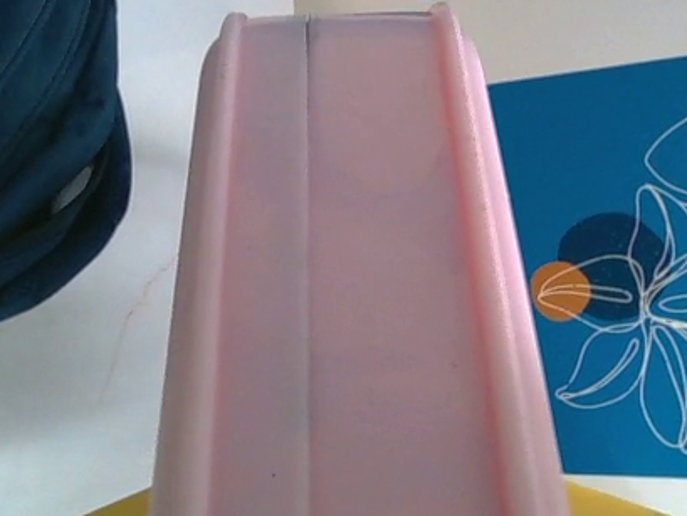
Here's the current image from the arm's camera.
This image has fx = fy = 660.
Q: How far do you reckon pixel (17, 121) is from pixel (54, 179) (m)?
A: 0.031 m
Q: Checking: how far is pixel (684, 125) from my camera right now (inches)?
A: 25.4 in
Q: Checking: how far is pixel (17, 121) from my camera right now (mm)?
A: 274 mm
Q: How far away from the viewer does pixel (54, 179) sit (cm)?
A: 29.6 cm
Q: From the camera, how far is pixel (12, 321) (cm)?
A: 36.2 cm
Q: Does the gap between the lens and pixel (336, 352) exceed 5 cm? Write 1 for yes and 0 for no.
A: 1
